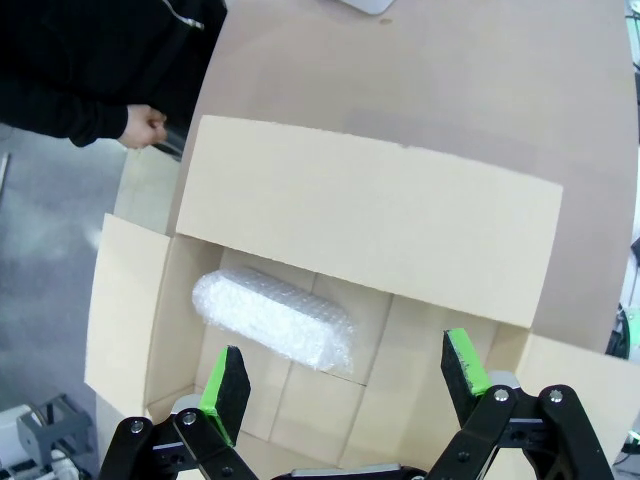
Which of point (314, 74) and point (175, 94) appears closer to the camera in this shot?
point (314, 74)

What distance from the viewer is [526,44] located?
1.160ft

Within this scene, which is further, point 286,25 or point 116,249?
point 286,25

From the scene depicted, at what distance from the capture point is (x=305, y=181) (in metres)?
0.307

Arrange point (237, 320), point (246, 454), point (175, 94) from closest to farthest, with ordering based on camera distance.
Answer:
point (237, 320) < point (246, 454) < point (175, 94)

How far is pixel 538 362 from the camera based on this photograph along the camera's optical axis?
259 mm

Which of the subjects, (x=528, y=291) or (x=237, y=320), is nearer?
(x=528, y=291)

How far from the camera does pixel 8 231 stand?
193.9cm

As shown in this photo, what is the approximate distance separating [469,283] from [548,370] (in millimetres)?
108

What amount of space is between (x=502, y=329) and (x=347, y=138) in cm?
25.3

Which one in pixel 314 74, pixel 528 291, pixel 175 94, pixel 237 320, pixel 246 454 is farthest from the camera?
pixel 175 94

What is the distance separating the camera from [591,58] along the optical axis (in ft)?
1.080

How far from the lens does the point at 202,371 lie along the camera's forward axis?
0.450 m

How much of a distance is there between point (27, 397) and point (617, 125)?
10.646 ft

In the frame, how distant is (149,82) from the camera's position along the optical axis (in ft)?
1.763

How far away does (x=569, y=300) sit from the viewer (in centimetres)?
34.1

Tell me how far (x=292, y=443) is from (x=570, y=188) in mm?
460

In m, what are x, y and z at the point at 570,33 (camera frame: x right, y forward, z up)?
(0.332, 0.336, 0.278)

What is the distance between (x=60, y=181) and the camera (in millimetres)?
1760

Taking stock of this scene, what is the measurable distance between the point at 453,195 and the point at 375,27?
0.901ft

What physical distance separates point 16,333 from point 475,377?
2927mm

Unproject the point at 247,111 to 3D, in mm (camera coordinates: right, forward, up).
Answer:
(-94, 446, 173)

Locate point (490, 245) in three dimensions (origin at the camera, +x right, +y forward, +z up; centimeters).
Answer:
(13.7, 26.8, -0.1)
